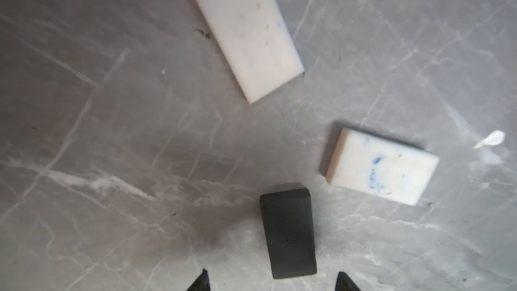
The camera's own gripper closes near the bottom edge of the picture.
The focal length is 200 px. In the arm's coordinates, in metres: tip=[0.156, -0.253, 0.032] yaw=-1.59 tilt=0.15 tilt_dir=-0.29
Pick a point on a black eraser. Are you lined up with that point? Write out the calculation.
Black eraser: at (286, 232)
Spot straight below the gripper: (273, 267)
Gap right in the image ≈ 0.007 m
Gap up in the image ≈ 0.020 m
Image right, in the arm's axes = (cos(yaw), sin(yaw)) = (cos(-1.59), sin(-1.59)) = (-0.019, -1.000)
Image up, in the arm's axes = (-sin(yaw), cos(yaw)) = (1.000, -0.019)
Move = gap right · image right + gap up · image up = 0.007 · (-0.019, -1.000) + 0.020 · (1.000, -0.019) = (0.020, -0.007) m
Target = tip + move = (0.156, -0.253) + (0.020, -0.007) = (0.176, -0.260) m
Distance to move = √(0.020² + (-0.007)²) = 0.021 m
Lined up (within 0.02 m)? 0.021 ≥ 0.02, so no
